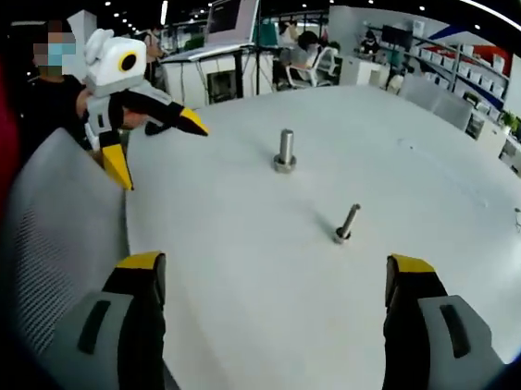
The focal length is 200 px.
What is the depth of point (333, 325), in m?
0.134
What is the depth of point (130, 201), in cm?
25.3
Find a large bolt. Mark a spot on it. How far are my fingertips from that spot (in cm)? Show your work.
Where the fingertips would meet: at (272, 260), depth ≈ 12.5 cm
Large bolt: at (285, 163), depth ≈ 30.6 cm
Forward = object depth - fingertip depth = 30.6 - 12.5 = 18.1 cm
Right of the fingertips ≈ 2.6 cm
Down from the fingertips ≈ -7.4 cm
Straight-line distance = √(forward² + right² + down²) = √(18.1² + 2.6² + (-7.4)²) = 19.7 cm
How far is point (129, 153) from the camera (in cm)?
36.1
